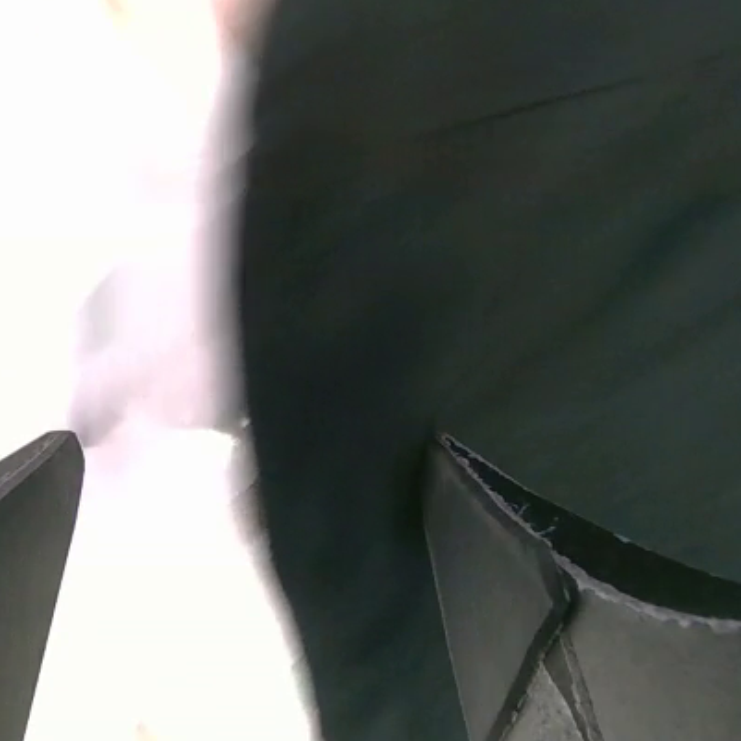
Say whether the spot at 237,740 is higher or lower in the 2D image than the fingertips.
lower
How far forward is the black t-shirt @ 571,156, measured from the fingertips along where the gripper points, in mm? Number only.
25
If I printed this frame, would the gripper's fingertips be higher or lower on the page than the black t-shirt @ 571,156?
lower
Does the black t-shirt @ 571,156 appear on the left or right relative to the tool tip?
right
